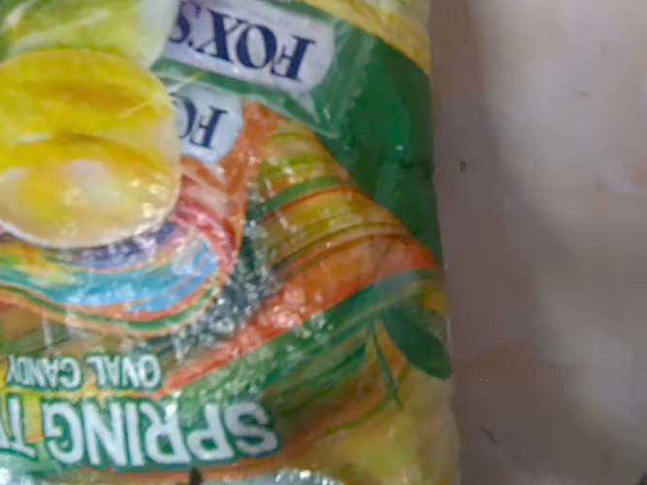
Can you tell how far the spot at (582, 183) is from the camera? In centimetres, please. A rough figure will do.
11 cm.
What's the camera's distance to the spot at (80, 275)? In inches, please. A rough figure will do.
5 in.
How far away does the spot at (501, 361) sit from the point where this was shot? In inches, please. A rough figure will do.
5 in.
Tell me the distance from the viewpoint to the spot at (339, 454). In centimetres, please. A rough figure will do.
11 cm.
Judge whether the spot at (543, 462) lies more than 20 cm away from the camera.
No.
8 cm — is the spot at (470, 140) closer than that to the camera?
No.
